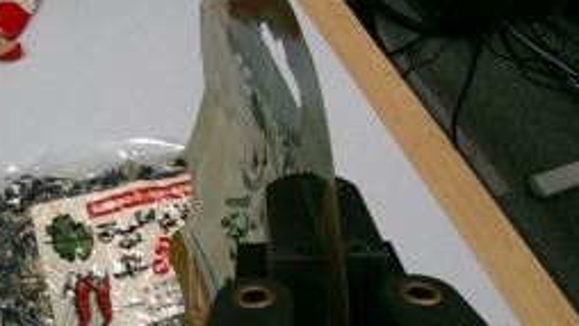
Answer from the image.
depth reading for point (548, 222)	140.5 centimeters
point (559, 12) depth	204.2 centimeters
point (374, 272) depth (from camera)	7.8 centimeters
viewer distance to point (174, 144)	39.6 centimeters
